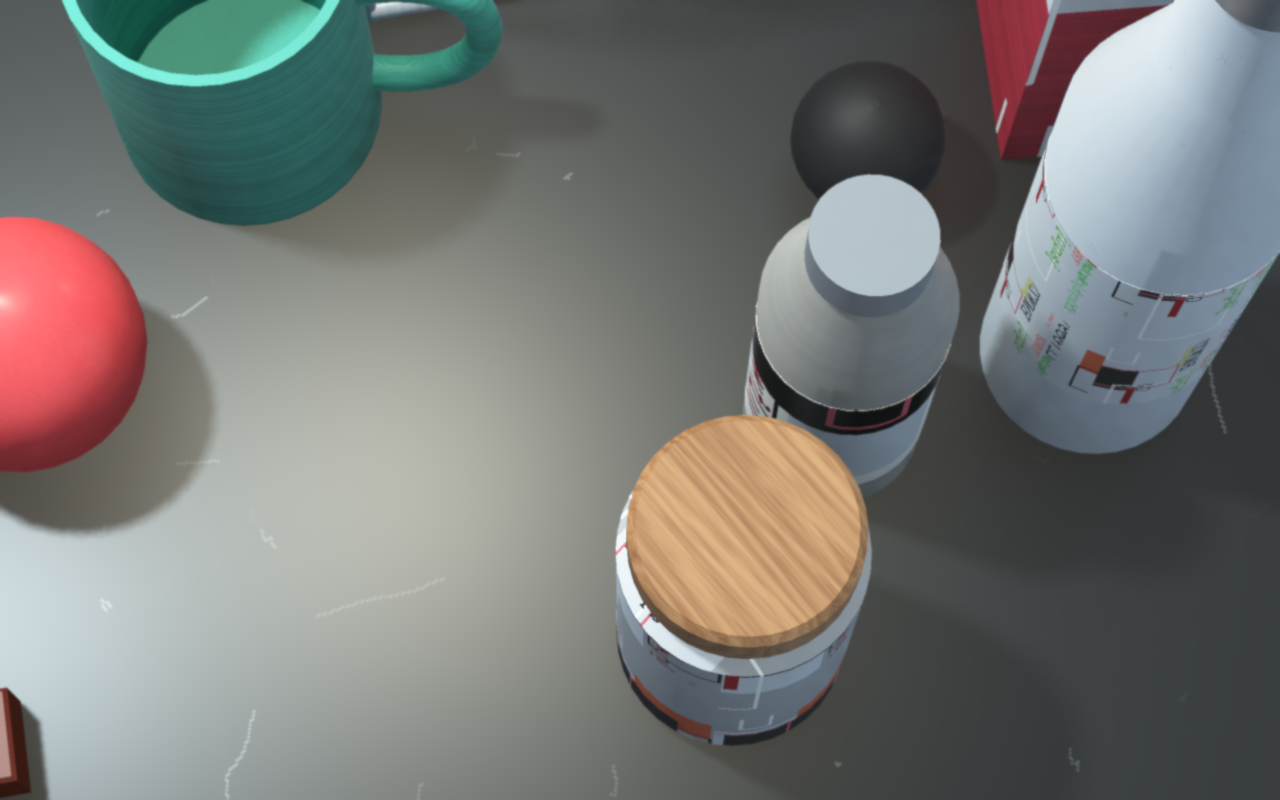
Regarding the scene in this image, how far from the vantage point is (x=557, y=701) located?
2.184 ft

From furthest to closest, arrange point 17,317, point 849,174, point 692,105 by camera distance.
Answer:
point 692,105 > point 849,174 > point 17,317

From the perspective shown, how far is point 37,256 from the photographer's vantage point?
25.19 inches

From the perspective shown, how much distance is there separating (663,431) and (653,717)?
0.079 meters

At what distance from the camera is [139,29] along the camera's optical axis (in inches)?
28.14

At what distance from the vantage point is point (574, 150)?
2.361 feet

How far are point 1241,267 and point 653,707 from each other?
189mm

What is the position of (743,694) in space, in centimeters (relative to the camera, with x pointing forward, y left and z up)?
(60.1, -2.5, -7.0)

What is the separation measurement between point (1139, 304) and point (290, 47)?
219 millimetres

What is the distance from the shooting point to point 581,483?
68.6cm

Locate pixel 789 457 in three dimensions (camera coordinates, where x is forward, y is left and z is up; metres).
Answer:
(0.581, -0.034, -0.013)

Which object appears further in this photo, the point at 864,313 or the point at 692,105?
the point at 692,105

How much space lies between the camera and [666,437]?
69.1 centimetres

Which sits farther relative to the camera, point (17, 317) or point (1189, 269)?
point (17, 317)

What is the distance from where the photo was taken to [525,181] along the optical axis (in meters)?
0.716

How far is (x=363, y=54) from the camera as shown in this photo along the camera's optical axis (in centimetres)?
67.9

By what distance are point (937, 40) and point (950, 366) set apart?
101 millimetres
